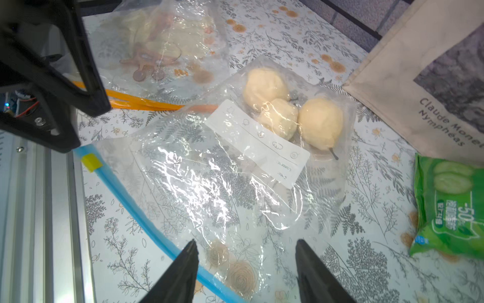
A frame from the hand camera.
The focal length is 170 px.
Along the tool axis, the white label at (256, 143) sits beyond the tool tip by 219 mm.
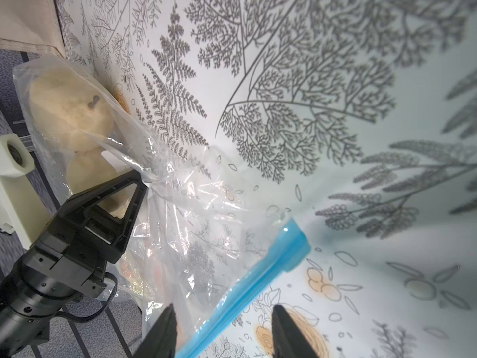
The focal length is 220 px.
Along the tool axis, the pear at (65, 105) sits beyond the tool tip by 151 mm.
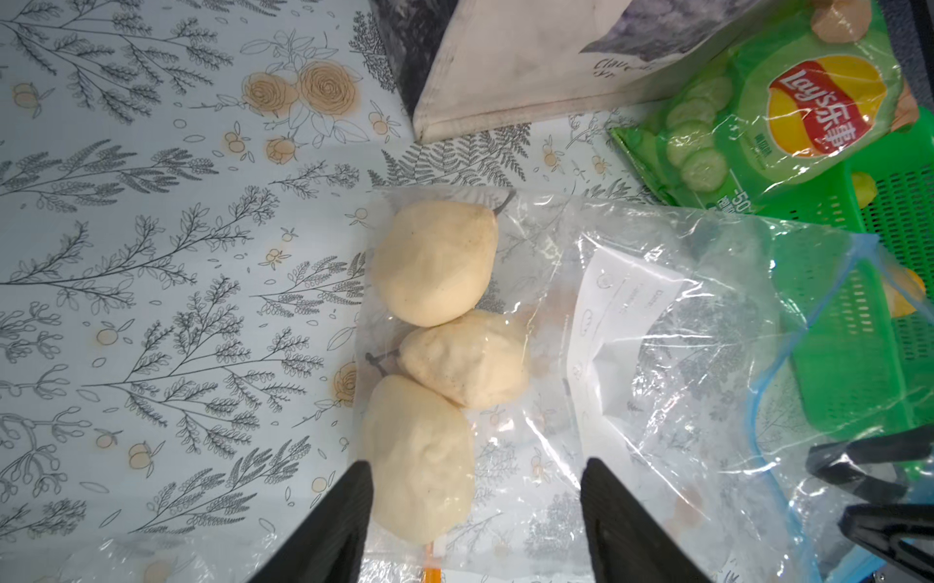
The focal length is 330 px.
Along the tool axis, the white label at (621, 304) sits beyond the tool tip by 101 mm.
